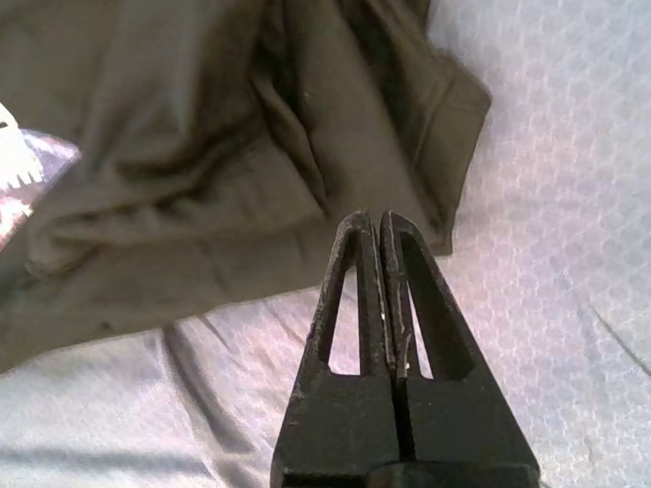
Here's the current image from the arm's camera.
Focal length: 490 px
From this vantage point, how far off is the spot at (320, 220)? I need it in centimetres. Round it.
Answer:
19 cm
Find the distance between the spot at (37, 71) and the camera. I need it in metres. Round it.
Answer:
0.22 m
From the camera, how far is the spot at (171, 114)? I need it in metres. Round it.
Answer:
0.17 m
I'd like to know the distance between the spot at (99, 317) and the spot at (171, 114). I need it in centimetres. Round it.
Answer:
11 cm
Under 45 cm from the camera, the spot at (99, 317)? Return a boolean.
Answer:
true
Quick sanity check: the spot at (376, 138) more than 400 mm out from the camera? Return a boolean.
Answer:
false
